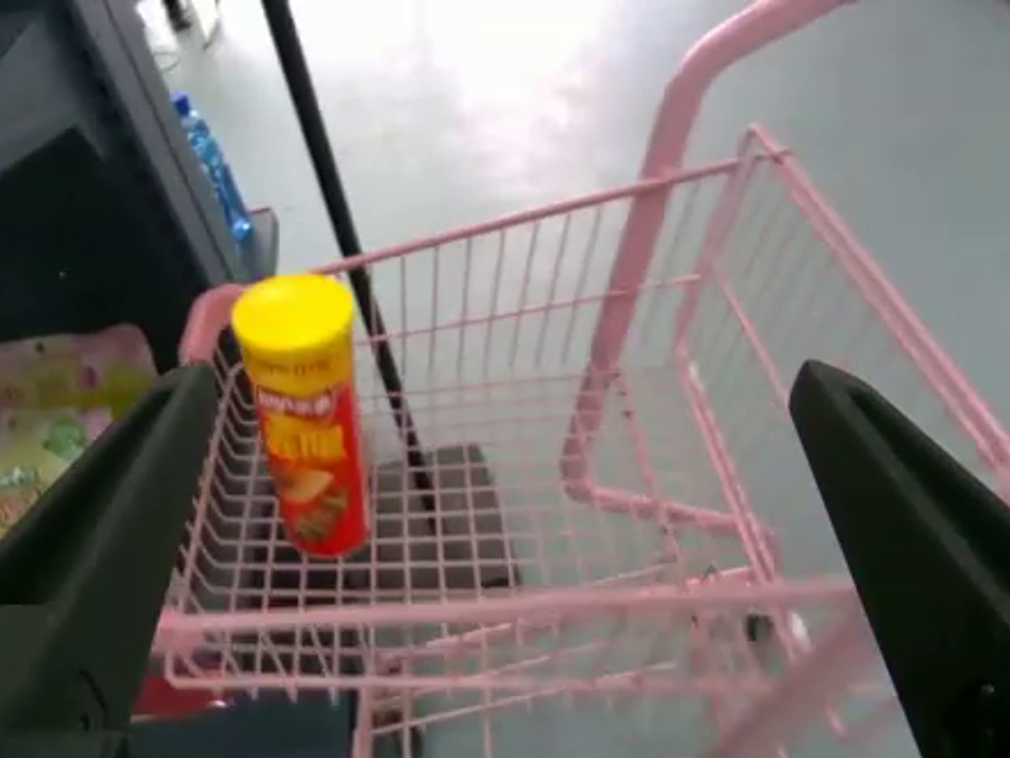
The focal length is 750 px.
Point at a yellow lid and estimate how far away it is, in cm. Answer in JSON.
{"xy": [294, 310], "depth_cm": 42.8}
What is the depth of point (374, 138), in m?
2.32
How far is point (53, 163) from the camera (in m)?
0.60
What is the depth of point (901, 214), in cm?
173.6
